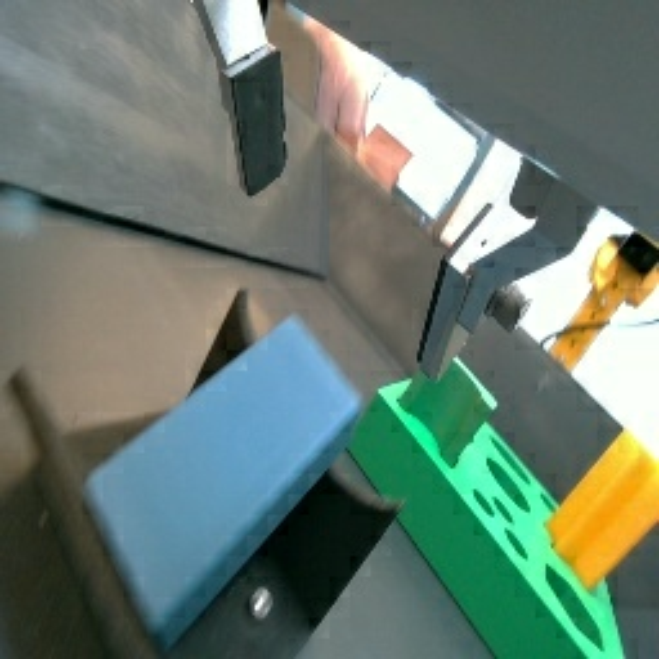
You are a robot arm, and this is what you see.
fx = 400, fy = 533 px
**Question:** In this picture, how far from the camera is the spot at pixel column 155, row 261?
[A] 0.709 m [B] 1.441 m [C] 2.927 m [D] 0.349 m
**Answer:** D

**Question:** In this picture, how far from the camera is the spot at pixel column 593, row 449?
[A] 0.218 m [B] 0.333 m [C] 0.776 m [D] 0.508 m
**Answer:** D

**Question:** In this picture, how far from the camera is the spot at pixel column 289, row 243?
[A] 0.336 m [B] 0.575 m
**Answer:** B

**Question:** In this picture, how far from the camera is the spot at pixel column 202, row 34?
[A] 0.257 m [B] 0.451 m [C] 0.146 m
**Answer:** B

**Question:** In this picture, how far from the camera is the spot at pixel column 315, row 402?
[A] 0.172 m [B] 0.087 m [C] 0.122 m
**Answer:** A

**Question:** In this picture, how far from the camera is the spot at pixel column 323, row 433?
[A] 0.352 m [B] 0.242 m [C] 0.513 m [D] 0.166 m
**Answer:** D

